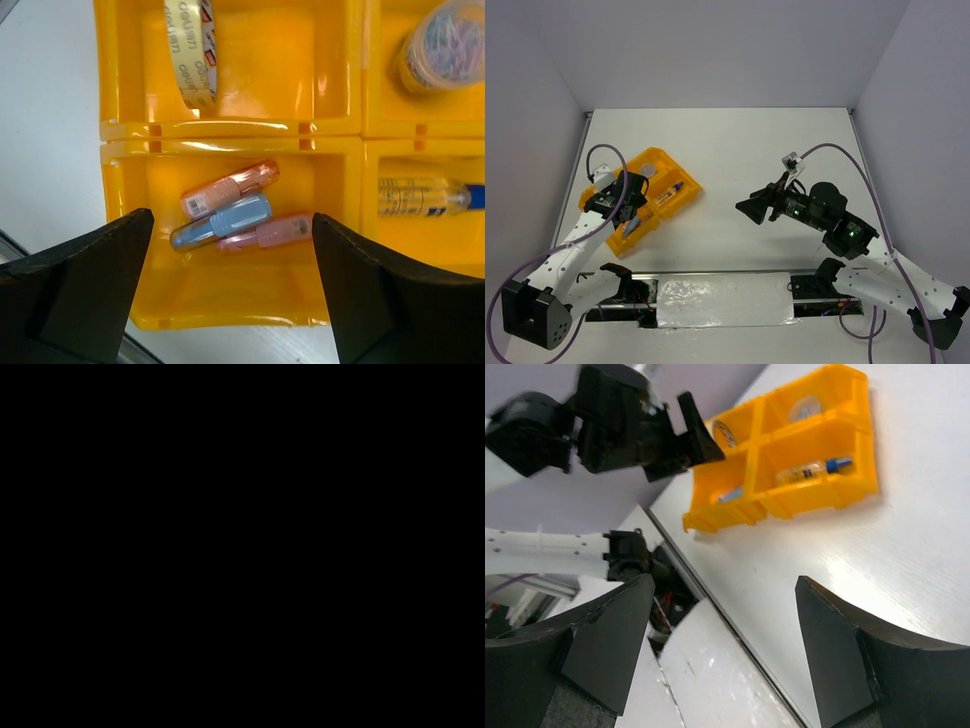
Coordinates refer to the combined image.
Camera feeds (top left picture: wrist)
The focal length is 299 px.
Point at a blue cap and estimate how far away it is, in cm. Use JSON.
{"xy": [476, 197], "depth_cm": 23.1}
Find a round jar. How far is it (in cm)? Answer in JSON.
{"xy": [447, 46], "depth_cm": 20.3}
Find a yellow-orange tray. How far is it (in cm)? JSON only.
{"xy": [227, 130], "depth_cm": 17.5}
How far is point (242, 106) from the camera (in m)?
0.25
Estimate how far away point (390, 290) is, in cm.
7.1
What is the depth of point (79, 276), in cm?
8.7
